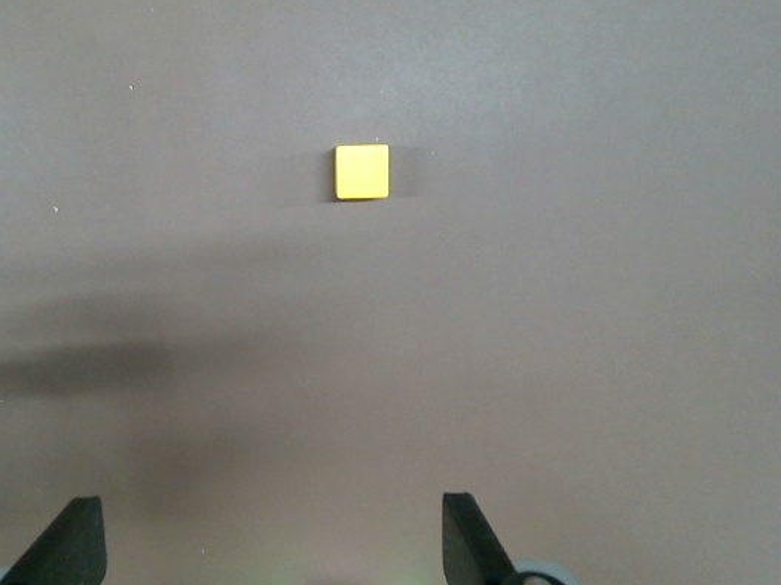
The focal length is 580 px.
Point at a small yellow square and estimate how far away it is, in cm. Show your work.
Location: (362, 165)
Edges: (335, 171), (389, 171)
Apparent span = 389 - 335 = 54 px
True span: about 5.3 cm
Depth = focal length * true span / apparent span = 580 * 5.3 / 54 = 56.9 cm
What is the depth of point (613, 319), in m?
0.625
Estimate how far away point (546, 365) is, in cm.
64.0
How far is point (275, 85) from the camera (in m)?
0.578
